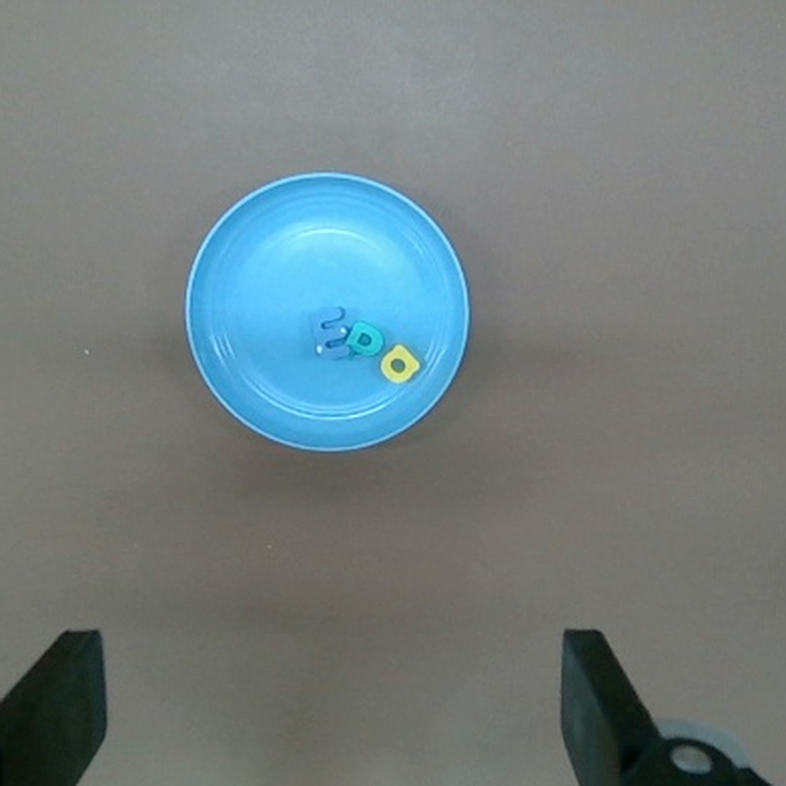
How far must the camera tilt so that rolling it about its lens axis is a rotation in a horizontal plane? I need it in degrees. 15
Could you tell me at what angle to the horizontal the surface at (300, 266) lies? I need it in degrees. 1
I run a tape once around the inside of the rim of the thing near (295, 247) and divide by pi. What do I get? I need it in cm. 19
